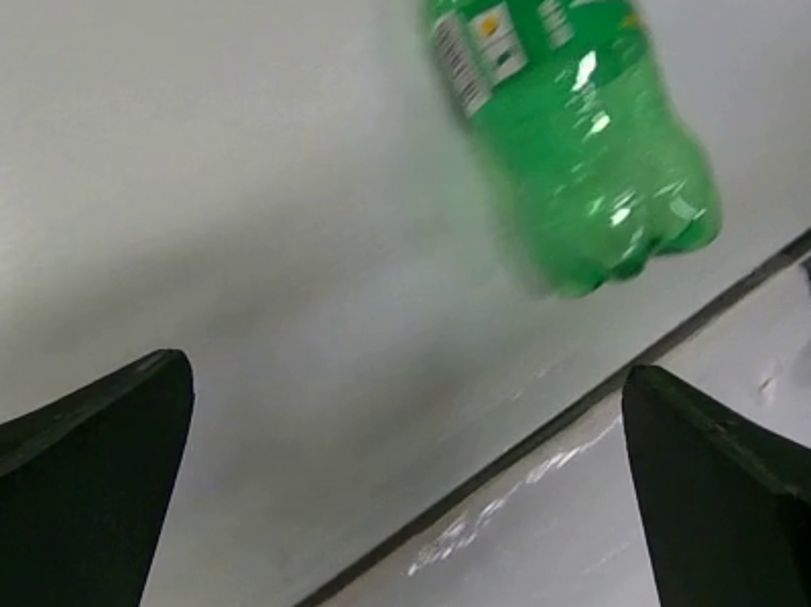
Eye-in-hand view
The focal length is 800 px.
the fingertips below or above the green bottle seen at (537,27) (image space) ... below
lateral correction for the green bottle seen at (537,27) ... right
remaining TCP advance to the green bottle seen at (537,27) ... 4.9 inches
